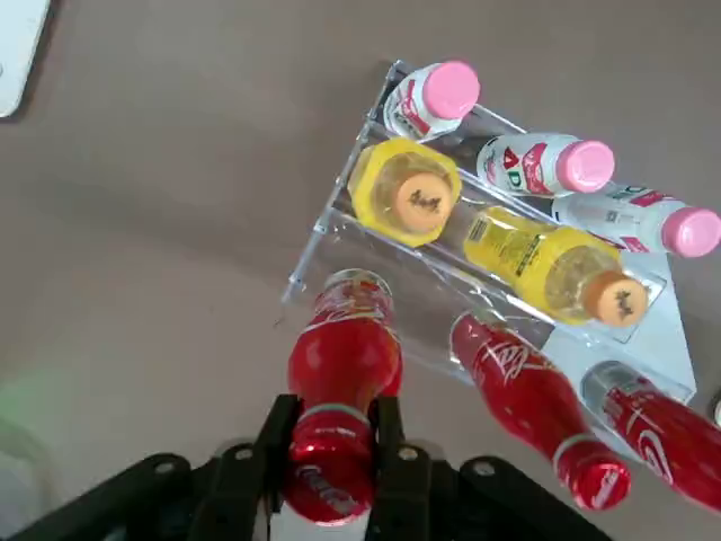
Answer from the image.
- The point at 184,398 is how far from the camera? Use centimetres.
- Approximately 58cm.
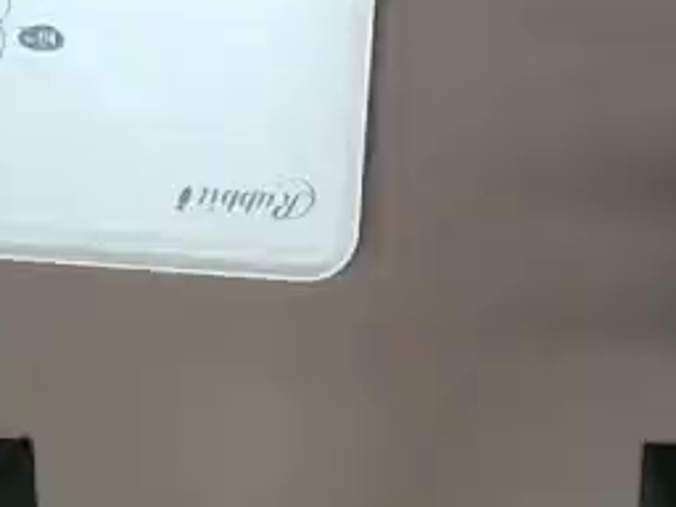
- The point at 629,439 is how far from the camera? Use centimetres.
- Approximately 69cm.
